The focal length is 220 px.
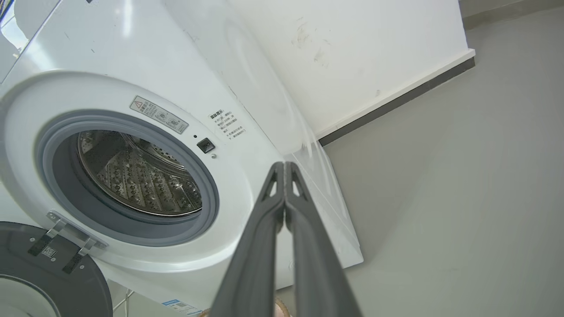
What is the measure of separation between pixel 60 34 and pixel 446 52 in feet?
3.58

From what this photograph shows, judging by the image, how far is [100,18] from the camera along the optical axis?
245 millimetres

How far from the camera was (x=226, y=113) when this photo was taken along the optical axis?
310mm

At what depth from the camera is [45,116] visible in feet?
1.08

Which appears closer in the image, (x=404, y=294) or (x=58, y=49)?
(x=58, y=49)

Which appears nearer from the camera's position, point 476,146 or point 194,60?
point 194,60

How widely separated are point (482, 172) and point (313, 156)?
432 millimetres

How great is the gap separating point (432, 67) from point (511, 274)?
0.75 meters

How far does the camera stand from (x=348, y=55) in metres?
0.83

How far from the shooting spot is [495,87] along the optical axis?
0.70 metres

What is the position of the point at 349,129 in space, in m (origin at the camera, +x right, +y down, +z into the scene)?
(0.312, -0.119, 1.000)

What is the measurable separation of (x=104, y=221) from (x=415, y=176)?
2.721ft

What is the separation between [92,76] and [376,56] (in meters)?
0.86

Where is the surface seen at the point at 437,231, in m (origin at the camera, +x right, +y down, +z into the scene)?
(0.374, 0.182, 0.511)

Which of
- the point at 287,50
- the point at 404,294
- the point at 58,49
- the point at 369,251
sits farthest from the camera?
the point at 287,50

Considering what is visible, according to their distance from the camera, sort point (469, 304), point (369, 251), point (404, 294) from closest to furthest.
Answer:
point (469, 304)
point (404, 294)
point (369, 251)

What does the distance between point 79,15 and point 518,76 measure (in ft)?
3.65

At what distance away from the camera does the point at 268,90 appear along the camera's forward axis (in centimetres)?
51.8

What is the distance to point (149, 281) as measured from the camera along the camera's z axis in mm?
573

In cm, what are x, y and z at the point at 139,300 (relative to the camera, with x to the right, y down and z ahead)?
(-67.4, 69.1, 100.4)

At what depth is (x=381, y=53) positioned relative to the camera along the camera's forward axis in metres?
0.82

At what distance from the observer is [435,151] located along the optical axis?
668 millimetres

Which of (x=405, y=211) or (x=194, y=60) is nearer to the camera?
(x=194, y=60)
